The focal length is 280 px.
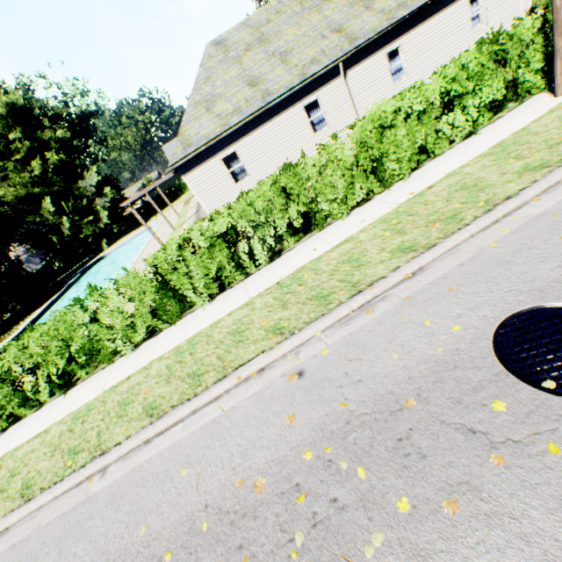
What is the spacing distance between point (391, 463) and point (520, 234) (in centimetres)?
372

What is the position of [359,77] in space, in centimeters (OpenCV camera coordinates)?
(408, -1054, 1457)

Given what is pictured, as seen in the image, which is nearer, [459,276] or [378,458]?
[378,458]

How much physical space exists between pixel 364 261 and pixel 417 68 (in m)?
15.8

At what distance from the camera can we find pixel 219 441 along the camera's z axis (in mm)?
3891

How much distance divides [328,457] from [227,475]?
1.32 metres

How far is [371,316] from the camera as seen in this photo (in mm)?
4289

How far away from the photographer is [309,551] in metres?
2.47

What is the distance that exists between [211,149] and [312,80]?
5988 millimetres

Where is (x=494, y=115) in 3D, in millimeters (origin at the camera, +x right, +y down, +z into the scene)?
(5986, -4634, 7867)

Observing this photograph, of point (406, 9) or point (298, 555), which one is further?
point (406, 9)

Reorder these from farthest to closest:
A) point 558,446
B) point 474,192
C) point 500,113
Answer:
1. point 500,113
2. point 474,192
3. point 558,446

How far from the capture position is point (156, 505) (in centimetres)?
359

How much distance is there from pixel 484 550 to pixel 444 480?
1.48 ft

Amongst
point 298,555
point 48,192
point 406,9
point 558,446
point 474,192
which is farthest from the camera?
point 48,192

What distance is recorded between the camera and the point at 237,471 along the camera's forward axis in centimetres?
340

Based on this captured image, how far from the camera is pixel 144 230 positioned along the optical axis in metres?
32.7

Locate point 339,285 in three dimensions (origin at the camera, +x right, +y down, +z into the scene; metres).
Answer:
(1.06, 0.09, 5.10)

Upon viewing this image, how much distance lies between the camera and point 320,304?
495 centimetres

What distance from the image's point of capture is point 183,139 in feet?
46.9

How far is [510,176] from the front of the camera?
5113mm

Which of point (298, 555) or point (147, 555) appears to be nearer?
point (298, 555)

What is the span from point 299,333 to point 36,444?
6.38 meters
